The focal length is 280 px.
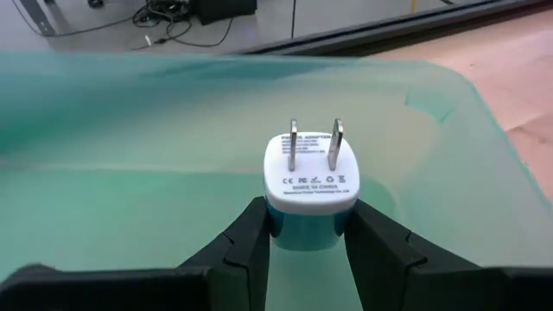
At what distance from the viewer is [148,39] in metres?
1.903

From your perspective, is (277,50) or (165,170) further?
(277,50)

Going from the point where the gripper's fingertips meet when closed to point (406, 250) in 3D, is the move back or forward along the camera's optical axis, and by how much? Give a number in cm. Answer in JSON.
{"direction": "back", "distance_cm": 4.5}

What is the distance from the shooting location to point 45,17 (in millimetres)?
2076

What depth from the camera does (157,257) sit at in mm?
130

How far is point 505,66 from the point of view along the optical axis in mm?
238

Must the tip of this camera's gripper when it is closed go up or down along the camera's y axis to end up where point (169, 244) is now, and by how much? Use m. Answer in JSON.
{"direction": "down", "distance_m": 0.022}

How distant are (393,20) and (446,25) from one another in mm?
58

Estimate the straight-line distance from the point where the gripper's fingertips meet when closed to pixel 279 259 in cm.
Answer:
3.7

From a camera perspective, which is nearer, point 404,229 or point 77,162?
point 404,229

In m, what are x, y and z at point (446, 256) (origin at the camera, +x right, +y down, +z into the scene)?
(0.038, 0.022, 0.062)

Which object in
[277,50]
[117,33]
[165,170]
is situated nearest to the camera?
[165,170]

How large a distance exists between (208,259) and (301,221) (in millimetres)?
37

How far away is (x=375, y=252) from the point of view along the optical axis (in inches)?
2.98

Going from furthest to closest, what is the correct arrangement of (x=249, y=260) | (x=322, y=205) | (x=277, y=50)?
(x=277, y=50)
(x=322, y=205)
(x=249, y=260)

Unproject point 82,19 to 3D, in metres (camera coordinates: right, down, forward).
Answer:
(-1.491, -1.058, 2.105)

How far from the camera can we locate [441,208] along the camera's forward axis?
150 millimetres

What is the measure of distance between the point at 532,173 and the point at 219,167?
0.187 m

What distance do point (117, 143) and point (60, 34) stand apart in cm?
244.6

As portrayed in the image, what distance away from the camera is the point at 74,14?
2.152 metres

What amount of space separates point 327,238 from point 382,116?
0.126 metres

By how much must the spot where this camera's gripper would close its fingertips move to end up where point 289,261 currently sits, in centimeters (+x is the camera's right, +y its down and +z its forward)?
(-0.5, 2.9, 2.1)

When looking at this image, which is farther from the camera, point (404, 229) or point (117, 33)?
point (117, 33)

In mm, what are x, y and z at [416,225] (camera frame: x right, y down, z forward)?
(71, 34, 144)

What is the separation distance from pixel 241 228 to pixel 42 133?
0.486ft

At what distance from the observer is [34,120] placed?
148 millimetres

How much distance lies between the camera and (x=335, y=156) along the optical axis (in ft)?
0.300
